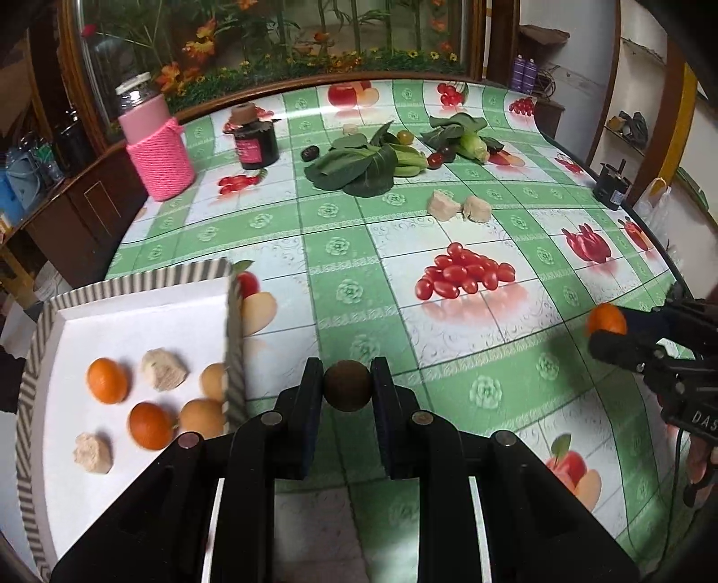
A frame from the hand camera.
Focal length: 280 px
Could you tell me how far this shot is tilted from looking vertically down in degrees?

37 degrees.

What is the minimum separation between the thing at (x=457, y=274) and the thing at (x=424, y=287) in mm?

14 millimeters.

